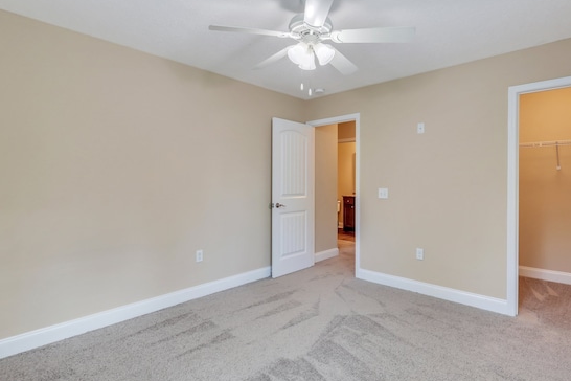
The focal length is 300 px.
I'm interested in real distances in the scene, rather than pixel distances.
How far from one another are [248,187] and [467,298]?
102 inches

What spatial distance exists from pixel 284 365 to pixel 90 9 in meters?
2.76

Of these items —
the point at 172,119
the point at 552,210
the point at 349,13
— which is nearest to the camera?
the point at 349,13

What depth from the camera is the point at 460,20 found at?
2144mm

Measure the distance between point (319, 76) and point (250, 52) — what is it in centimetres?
95

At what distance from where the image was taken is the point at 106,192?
2604mm

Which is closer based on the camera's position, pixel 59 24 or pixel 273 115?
pixel 59 24

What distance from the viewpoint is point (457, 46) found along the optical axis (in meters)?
2.56

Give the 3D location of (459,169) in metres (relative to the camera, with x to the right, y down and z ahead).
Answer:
(1.75, -0.22, 2.99)

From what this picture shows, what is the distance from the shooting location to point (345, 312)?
2821 mm

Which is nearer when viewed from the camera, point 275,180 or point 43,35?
point 43,35

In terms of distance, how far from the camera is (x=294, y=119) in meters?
4.24

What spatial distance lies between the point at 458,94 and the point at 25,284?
4033 mm

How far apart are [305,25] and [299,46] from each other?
21 centimetres

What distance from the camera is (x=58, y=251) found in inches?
93.9

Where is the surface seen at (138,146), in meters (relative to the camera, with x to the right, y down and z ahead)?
(-1.33, -0.41, 2.78)

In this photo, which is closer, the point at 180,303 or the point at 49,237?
the point at 49,237

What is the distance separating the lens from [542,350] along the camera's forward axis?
215cm

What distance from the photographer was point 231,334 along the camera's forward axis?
2.45 metres

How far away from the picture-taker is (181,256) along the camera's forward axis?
3110 millimetres

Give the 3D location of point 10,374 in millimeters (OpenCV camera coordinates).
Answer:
(-1740, 1163, 2002)

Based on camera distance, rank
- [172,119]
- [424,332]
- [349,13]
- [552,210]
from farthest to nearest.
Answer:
1. [552,210]
2. [172,119]
3. [424,332]
4. [349,13]

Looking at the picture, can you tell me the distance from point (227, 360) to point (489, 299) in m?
2.43
